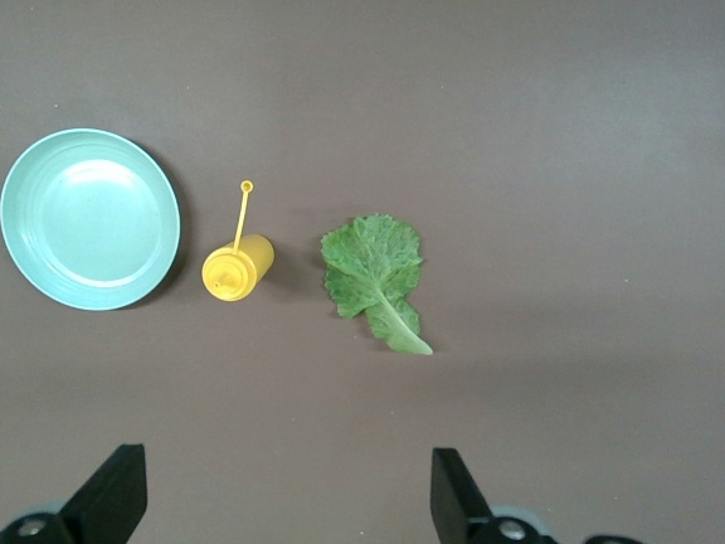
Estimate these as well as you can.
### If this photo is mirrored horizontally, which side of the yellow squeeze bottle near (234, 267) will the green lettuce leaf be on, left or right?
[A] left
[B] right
[A]

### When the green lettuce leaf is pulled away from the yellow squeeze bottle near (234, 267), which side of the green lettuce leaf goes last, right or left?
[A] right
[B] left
[B]

